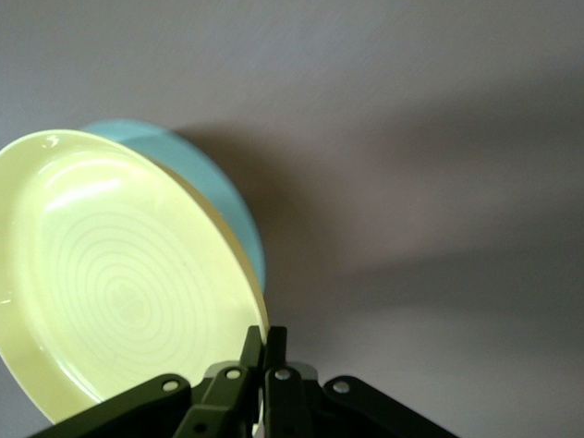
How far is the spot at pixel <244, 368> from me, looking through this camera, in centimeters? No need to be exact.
12 centimeters.
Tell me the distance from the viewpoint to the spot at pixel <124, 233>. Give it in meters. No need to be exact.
0.18 meters.
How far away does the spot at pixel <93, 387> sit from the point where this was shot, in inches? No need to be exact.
9 inches.
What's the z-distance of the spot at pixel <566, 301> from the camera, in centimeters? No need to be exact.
18 centimeters.
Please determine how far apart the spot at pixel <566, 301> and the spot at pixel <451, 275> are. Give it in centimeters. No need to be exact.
6 centimeters.
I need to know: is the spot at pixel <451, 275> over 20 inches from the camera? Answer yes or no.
No.
